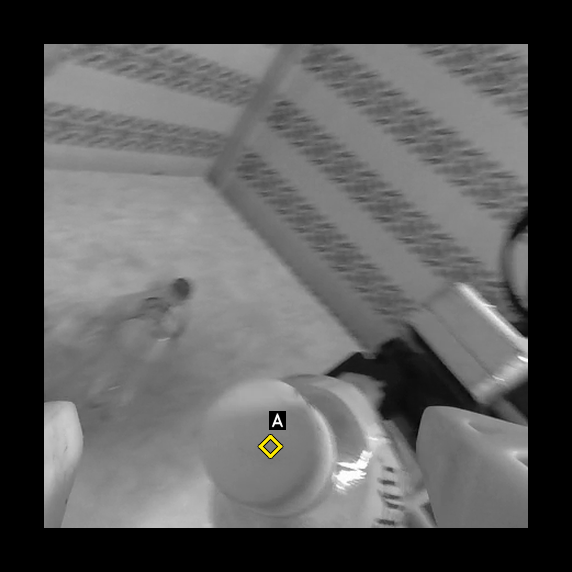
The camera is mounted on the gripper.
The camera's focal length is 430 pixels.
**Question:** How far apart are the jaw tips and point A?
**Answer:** 10 millimetres

